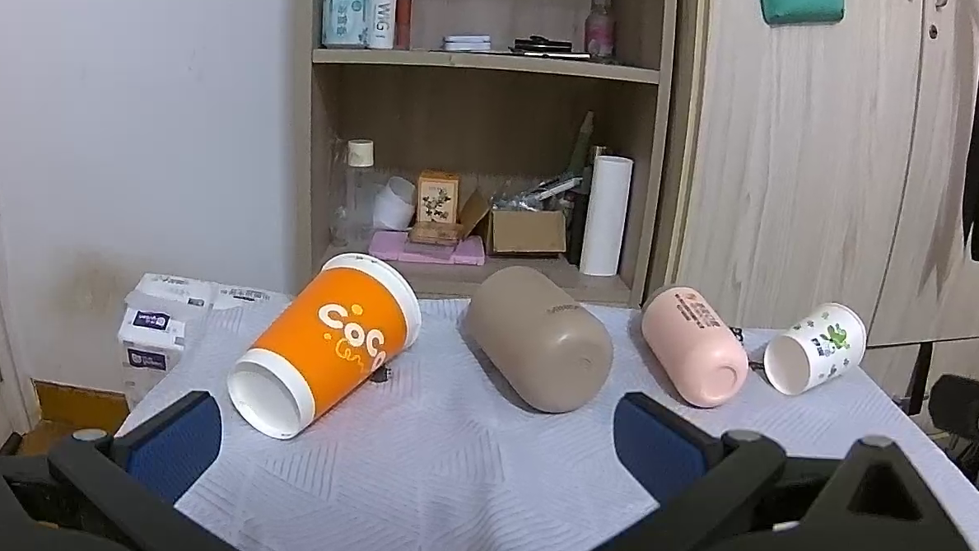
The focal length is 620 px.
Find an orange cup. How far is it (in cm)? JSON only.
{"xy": [326, 352], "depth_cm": 38.1}
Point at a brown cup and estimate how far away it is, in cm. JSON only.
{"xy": [540, 347], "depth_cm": 39.2}
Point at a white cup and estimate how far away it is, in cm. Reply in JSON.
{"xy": [816, 347], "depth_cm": 41.5}
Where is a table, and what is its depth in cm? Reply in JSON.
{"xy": [429, 487], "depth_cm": 34.0}
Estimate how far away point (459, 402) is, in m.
0.424
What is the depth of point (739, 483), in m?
0.076
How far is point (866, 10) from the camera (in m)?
0.624
